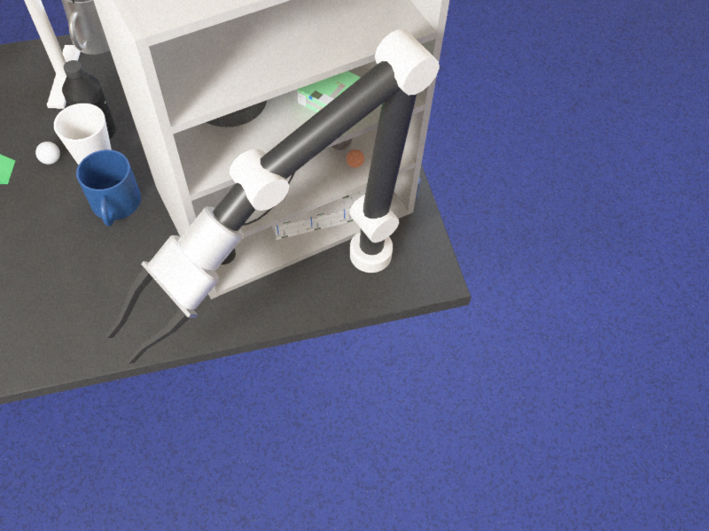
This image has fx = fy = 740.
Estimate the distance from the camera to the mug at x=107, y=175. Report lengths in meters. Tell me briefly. Its depth is about 1.29 metres.
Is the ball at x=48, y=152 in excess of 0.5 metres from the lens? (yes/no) Yes.
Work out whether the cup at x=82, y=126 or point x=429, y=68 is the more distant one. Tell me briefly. Probably the cup at x=82, y=126.
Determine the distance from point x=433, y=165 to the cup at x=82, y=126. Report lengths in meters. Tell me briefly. Just about 1.47 metres.
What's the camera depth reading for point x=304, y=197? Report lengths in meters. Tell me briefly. It's about 1.13 metres away.
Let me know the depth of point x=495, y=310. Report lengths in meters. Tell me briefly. The camera is 2.27 metres from point x=495, y=310.
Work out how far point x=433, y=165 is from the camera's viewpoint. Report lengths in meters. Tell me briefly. The camera is 2.55 metres from point x=433, y=165.
